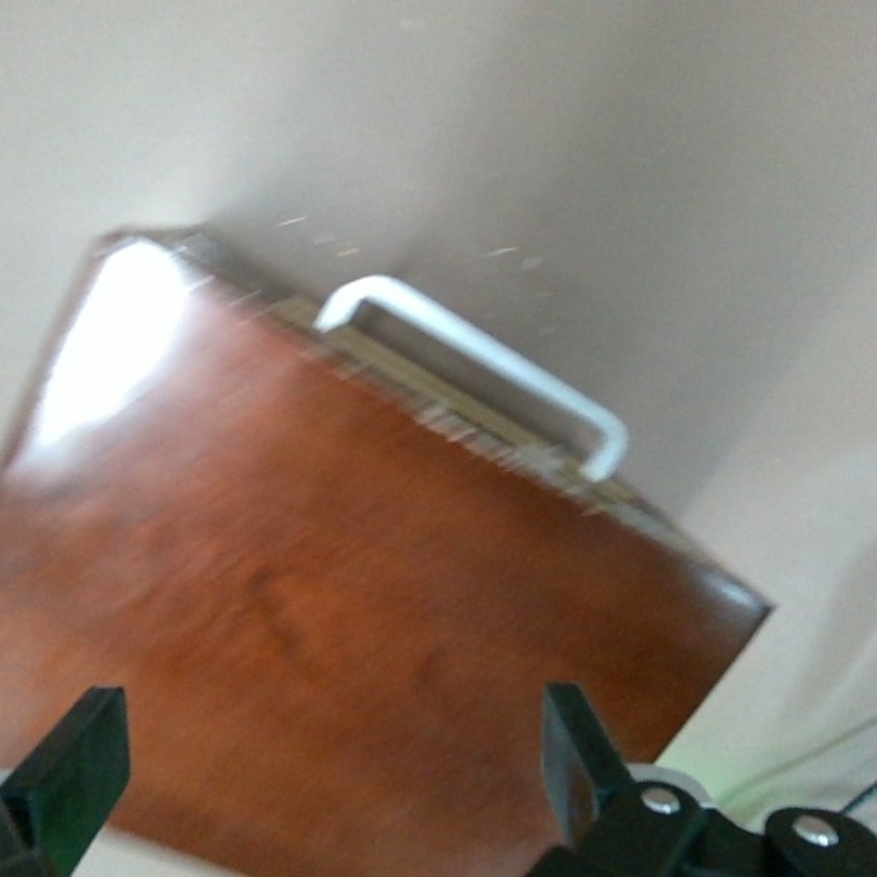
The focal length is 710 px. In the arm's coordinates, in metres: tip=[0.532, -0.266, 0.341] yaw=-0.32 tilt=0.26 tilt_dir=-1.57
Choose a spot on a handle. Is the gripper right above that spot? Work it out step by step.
Handle: pixel (386, 293)
Where the gripper would land: (325, 485)
Offset right in the image: about 0.032 m
Offset up in the image: about 0.071 m
Image right, in the arm's axes = (cos(yaw), sin(yaw)) = (cos(-0.32), sin(-0.32)) = (0.949, -0.315)
Image up, in the arm's axes = (-sin(yaw), cos(yaw)) = (0.315, 0.949)
Move = offset right * image right + offset up * image up = 0.032 * (0.949, -0.315) + 0.071 * (0.315, 0.949) = (0.053, 0.057) m
Target = tip + move = (0.532, -0.266) + (0.053, 0.057) = (0.585, -0.209) m
Distance to move = sqrt(0.053^2 + 0.057^2) = 0.078 m
Lined up (within 0.02 m)? 0.078 >= 0.02, so no
